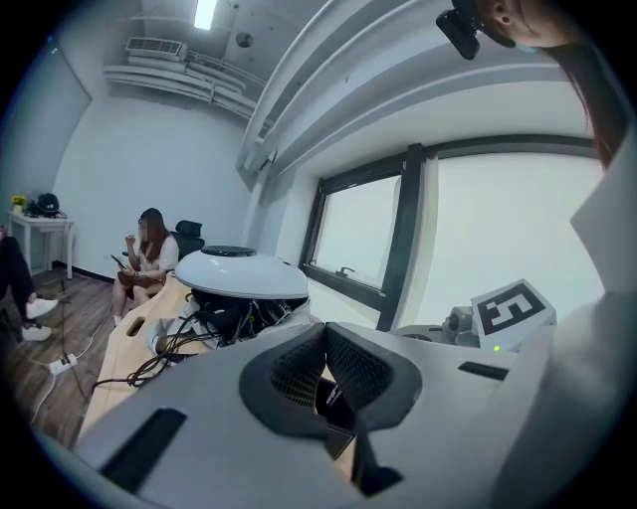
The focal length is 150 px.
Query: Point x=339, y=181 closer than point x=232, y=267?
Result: no
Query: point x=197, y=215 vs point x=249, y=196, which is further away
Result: point x=249, y=196
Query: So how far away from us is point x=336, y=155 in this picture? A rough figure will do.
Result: about 1.0 metres
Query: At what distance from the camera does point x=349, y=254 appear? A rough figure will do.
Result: about 1.1 metres
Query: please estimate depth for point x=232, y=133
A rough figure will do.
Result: about 1.6 metres
